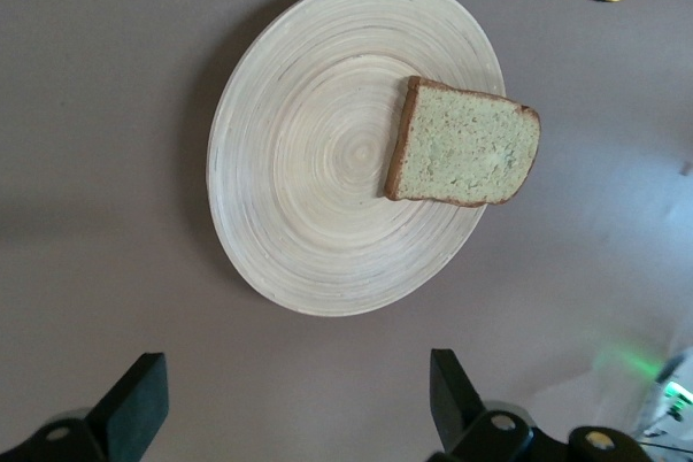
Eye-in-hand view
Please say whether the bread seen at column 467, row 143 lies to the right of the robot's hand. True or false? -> True.
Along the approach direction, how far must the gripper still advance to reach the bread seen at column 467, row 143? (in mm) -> 266 mm.
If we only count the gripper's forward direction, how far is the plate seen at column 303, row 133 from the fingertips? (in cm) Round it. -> 22 cm.
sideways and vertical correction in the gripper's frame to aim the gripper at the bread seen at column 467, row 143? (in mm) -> Right by 141 mm, then up by 85 mm.
